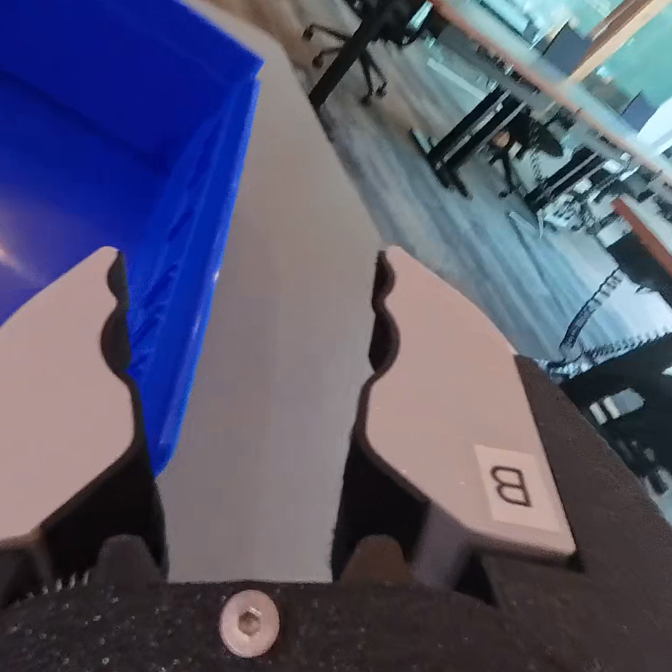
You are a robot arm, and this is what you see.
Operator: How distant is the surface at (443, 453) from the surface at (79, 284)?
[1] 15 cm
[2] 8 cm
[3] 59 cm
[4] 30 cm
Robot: 2
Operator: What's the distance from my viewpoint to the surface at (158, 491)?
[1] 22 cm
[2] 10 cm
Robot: 1
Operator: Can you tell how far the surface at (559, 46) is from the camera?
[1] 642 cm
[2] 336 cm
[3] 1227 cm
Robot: 2
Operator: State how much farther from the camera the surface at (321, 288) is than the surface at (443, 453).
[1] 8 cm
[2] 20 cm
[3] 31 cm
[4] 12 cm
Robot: 3
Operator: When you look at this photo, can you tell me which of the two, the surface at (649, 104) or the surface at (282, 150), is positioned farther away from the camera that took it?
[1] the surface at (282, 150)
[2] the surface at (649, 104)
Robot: 2
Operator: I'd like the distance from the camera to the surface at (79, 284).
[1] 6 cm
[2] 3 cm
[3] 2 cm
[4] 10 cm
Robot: 4
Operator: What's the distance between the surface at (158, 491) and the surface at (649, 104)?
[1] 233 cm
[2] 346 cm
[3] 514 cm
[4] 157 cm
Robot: 3
